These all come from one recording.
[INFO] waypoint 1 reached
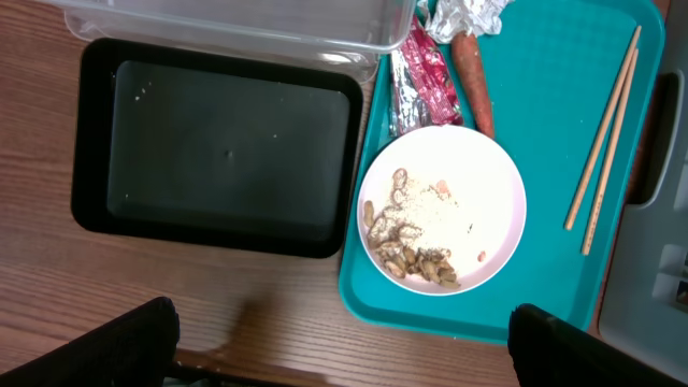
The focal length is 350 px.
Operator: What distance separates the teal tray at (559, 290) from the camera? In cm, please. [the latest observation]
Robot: 41.8 centimeters
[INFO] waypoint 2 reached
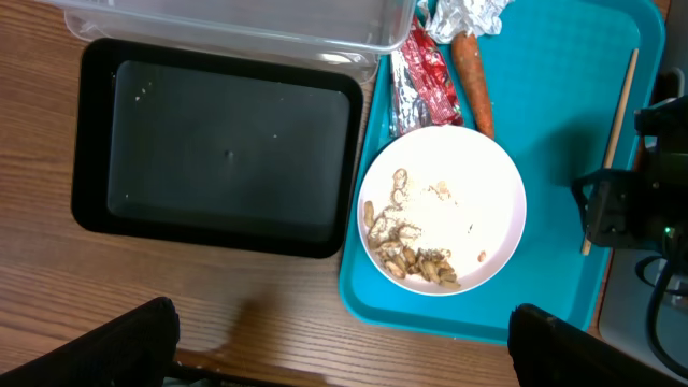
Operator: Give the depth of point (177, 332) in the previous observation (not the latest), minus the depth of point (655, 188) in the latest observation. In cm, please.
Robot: -19.0 centimeters
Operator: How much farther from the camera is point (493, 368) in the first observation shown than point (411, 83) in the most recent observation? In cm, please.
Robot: 6.5 centimeters
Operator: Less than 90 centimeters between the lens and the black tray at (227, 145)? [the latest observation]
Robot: yes
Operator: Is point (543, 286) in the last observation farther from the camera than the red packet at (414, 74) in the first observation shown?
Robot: yes
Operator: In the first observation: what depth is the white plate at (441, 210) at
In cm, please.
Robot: 38.8 centimeters
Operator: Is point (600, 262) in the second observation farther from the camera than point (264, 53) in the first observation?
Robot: yes
